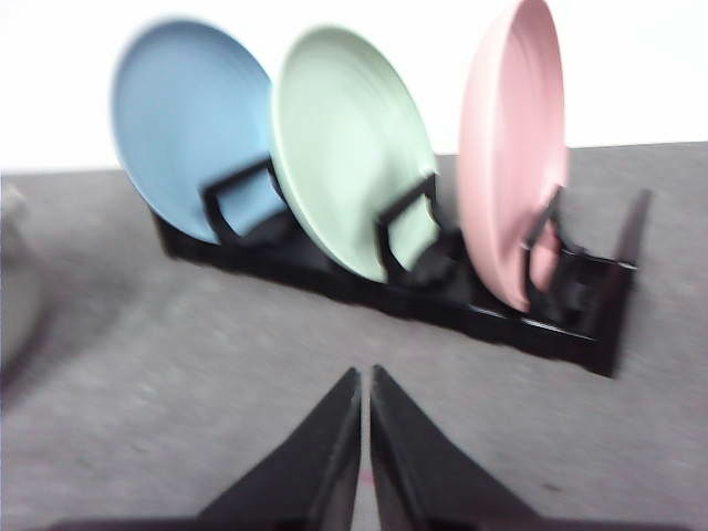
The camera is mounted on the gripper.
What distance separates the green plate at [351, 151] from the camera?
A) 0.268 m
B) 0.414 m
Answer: B
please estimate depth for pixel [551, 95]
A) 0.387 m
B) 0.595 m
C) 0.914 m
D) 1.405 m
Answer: A
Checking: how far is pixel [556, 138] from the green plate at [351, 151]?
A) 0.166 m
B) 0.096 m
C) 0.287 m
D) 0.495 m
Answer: A
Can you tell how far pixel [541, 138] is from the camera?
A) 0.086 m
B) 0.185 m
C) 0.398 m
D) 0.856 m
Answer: C
